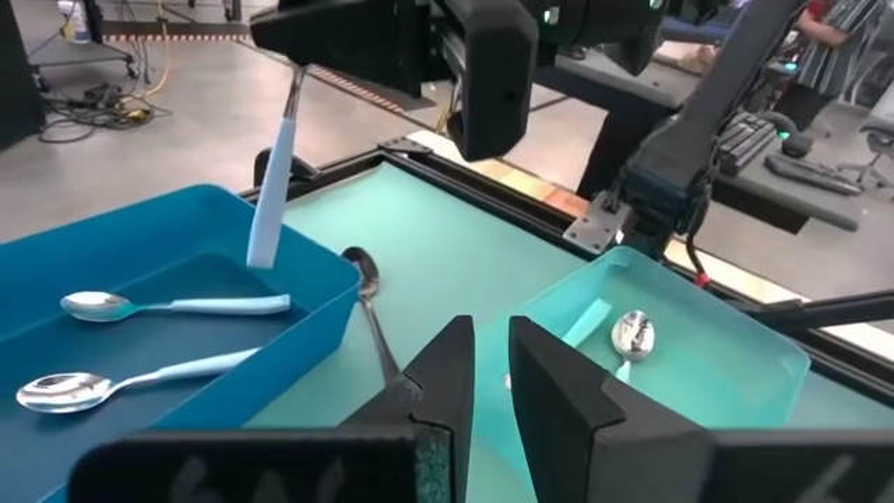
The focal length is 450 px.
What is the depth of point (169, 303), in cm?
35.4
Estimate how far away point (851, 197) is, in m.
0.780
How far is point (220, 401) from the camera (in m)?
0.254
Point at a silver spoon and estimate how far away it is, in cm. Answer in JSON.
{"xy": [634, 329], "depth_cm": 42.7}
